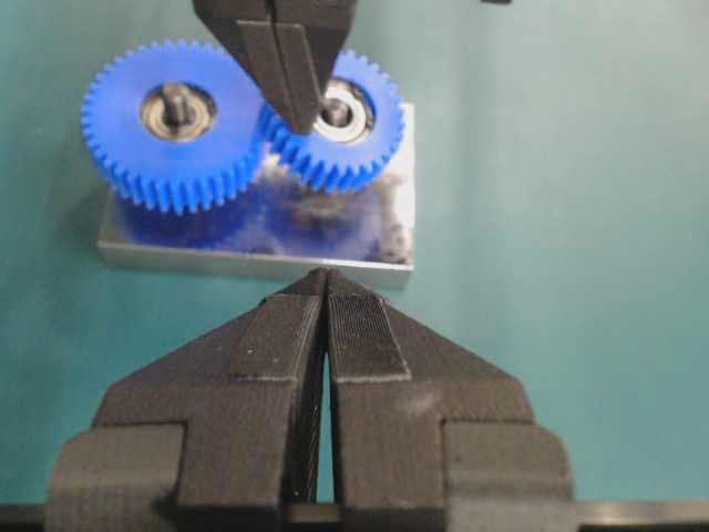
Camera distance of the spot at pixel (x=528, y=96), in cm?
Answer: Approx. 41.9 cm
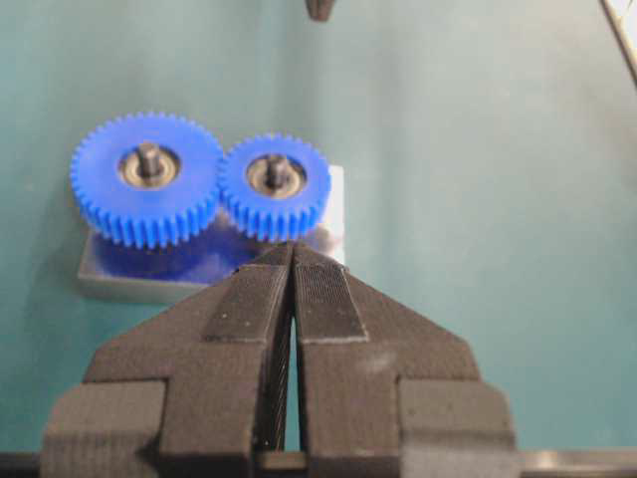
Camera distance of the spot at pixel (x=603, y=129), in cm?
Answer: Approx. 50.7 cm
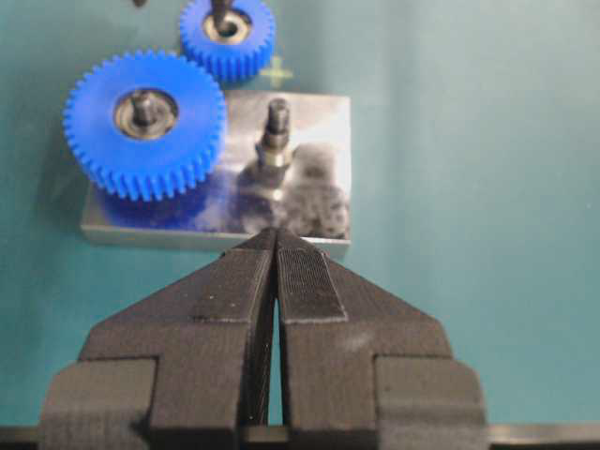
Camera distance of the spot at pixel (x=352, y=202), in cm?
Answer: Approx. 36.9 cm
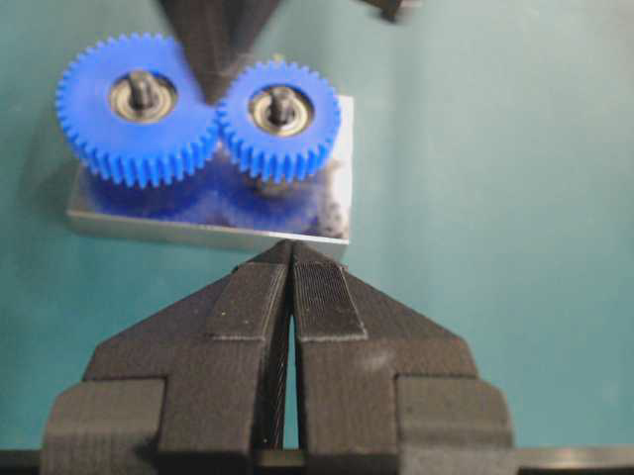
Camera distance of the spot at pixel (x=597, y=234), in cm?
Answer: Approx. 38.9 cm
